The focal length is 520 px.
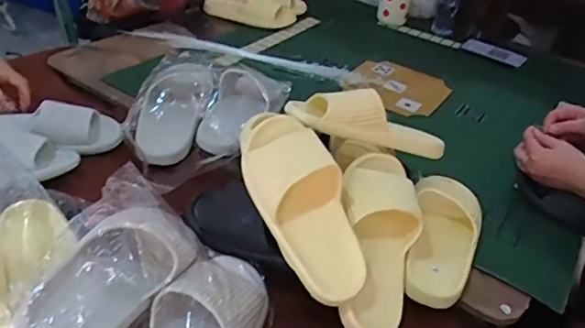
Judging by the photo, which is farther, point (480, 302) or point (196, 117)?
point (196, 117)

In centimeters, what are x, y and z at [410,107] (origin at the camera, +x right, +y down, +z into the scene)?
(25.0, -12.0, 111.1)

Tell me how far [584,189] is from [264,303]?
0.535m

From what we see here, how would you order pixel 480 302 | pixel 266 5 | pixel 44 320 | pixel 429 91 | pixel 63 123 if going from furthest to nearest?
pixel 266 5 → pixel 429 91 → pixel 63 123 → pixel 480 302 → pixel 44 320

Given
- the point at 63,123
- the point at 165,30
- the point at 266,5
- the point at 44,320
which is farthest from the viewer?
the point at 266,5

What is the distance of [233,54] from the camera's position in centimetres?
120.9

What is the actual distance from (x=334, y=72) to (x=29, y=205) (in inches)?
28.96

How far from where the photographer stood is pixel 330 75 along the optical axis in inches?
46.27

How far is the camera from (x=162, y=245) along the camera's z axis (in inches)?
22.61

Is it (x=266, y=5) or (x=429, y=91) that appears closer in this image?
(x=429, y=91)

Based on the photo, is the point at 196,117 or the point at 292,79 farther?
the point at 292,79

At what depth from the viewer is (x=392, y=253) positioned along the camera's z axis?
66.5 centimetres

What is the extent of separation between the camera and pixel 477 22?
4.605ft

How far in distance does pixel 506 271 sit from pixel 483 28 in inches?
35.54

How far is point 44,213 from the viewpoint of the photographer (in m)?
0.623

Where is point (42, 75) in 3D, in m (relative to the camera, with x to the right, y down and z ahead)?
(-0.507, -0.180, 1.062)

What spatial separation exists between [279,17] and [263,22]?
47mm

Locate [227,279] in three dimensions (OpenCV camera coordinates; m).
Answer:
(-0.077, 0.138, 0.622)

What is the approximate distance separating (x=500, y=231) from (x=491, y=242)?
0.031m

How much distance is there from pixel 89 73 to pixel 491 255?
81.7cm

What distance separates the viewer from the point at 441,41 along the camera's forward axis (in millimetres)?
1464

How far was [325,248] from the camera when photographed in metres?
0.601

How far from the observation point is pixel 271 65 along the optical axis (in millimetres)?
1184
